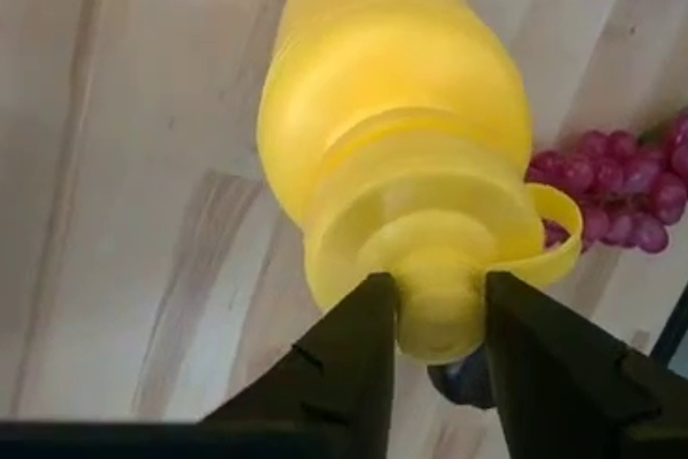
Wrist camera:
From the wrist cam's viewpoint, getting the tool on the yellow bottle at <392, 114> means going up.
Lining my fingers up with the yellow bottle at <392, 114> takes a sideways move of 0.01 metres left.
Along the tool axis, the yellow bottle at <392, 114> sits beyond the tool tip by 0.03 metres.
